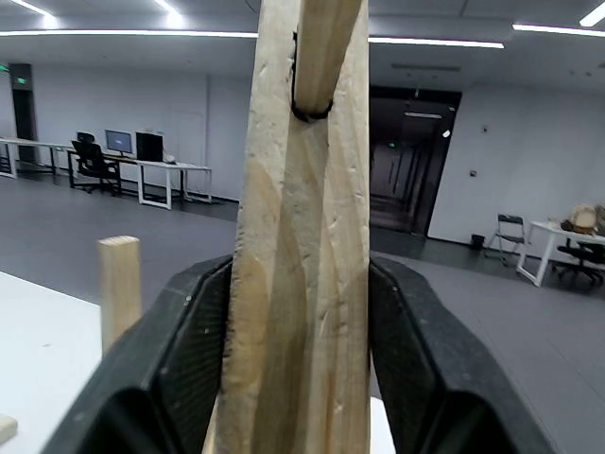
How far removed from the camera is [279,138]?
88mm

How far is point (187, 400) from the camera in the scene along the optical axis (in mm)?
60

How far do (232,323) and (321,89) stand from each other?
0.232 ft

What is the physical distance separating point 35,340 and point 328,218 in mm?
597

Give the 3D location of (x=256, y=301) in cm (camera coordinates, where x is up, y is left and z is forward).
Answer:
(-1.6, 1.2, 8.1)

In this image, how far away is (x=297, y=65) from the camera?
0.08m

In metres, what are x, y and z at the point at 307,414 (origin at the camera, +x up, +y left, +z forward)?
(-0.048, -0.002, 0.080)

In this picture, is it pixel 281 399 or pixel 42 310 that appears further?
pixel 42 310

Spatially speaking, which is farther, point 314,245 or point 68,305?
point 68,305

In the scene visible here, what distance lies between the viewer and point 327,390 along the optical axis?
81 millimetres

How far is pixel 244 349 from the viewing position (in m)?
0.08

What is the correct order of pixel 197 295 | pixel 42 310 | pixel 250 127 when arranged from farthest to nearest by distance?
1. pixel 42 310
2. pixel 250 127
3. pixel 197 295

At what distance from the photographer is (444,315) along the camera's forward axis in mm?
64

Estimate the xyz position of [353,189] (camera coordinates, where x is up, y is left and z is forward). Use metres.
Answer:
(0.017, -0.016, 0.090)

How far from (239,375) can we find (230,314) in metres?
0.02

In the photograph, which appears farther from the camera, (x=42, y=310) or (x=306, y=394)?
(x=42, y=310)

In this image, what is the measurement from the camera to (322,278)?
85 millimetres

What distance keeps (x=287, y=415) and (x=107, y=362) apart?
49 millimetres

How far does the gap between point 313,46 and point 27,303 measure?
734 mm

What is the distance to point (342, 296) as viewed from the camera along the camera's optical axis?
8.5 centimetres

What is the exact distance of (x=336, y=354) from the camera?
8.2cm

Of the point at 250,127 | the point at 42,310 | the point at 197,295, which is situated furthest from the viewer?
the point at 42,310
